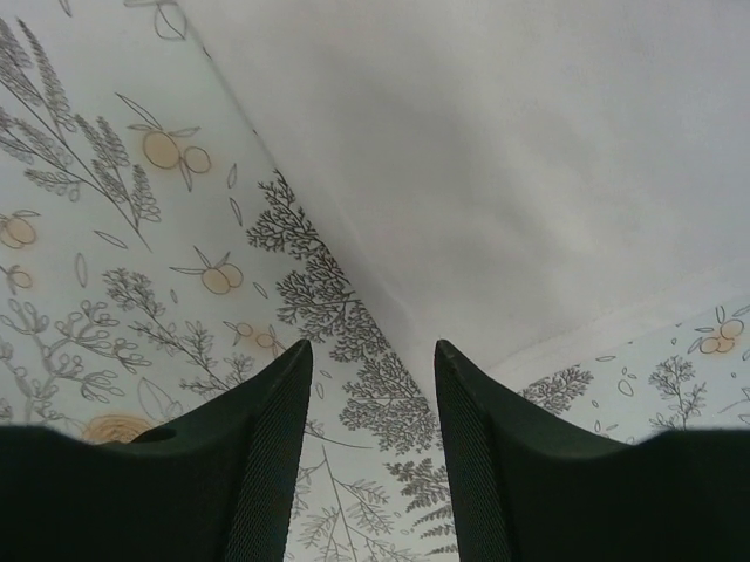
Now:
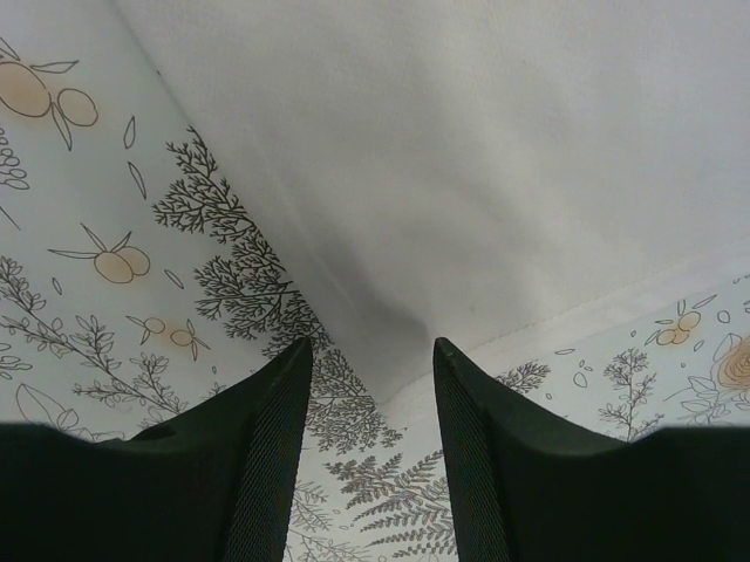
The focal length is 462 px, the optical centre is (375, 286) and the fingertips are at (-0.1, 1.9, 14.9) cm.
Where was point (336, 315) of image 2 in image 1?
[391, 321]
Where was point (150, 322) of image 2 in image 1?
[241, 327]
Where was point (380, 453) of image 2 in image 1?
[435, 456]
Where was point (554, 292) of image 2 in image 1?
[586, 300]
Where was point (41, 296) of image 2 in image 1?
[162, 305]
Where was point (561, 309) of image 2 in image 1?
[595, 316]
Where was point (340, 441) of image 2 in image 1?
[398, 442]
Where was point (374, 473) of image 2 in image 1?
[431, 476]
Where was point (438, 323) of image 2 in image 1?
[481, 329]
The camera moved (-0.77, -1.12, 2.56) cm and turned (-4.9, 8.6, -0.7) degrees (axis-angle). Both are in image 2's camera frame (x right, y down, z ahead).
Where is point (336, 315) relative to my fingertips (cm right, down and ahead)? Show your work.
Match in image 1: (391, 321)
Lens distortion: small
With the camera's turn undone = (391, 321) rotated by (4.9, -8.6, 0.7) degrees = (321, 281)
Shift in y = 281 - 315 = -34 px
Pixels from centre = 281 - 286 = -5 px
Depth = (focal length · move down - pixels from centre · move ahead) / shift = (462 · (-1.12) - (-5) · 2.56) / (-34) = (-517.44 - (-12.8)) / (-34) = -504.64 / (-34) = 14.8 cm
Right of the camera = (x - centre x) · depth / focal length = (336 - 375) · 14.8 / 462 = -1.2 cm
Down from the camera = (y - centre y) · depth / focal length = (315 - 286) · 14.8 / 462 = 0.9 cm
From the fingertips = (right, down, depth) - fingertips = (-1.2, 0.9, 14.8) - (-0.1, 1.9, 14.9) = (-1.1, -1.0, -0.1) cm
Between the fingers? maybe
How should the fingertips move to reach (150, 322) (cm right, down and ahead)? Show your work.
Match in image 1: (241, 327)
Lens distortion: small
With the camera's turn undone = (241, 327) rotated by (4.9, -8.6, 0.7) degrees = (162, 286)
Shift in y = 286 - 322 = -36 px
Pixels from centre = 286 - 286 = 0 px
Depth = (focal length · move down - pixels from centre · move ahead) / shift = (462 · (-1.12) - 0 · 2.56) / (-36) = (-517.44 - 0) / (-36) = -517.44 / (-36) = 14.4 cm
Right of the camera = (x - centre x) · depth / focal length = (150 - 375) · 14.4 / 462 = -7.0 cm
Down from the camera = (y - centre y) · depth / focal length = (322 - 286) · 14.4 / 462 = 1.1 cm
From the fingertips = (right, down, depth) - fingertips = (-7.0, 1.1, 14.4) - (-0.1, 1.9, 14.9) = (-6.9, -0.8, -0.5) cm
Between the fingers? no
